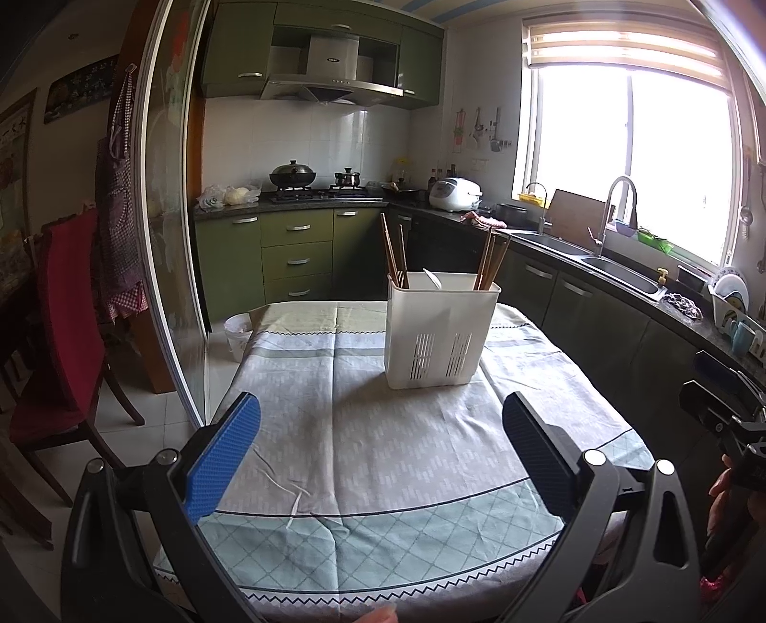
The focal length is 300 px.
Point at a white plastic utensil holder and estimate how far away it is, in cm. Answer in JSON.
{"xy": [440, 330], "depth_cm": 37.4}
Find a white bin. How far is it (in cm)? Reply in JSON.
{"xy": [237, 335], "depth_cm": 144.8}
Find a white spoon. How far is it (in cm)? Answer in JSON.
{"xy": [433, 279], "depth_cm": 39.8}
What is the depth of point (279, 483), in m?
0.264
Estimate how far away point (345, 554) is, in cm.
20.1
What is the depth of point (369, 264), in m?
2.080
